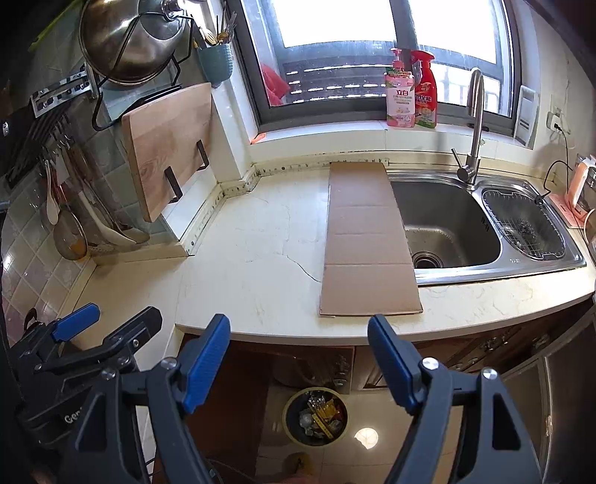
Give the pixel coordinates of a red spray bottle. Format: JSON
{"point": [425, 89]}
Could you check if the sink near (x=447, y=223) is closer to the camera than 30 cm? Format: JSON
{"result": false}
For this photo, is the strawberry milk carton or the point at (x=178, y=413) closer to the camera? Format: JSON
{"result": null}
Locate the wooden cutting board and estimate the distance from the camera (cm). Format: JSON
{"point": [168, 149], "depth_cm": 36.7}
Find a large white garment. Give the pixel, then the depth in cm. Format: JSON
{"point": null, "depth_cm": null}
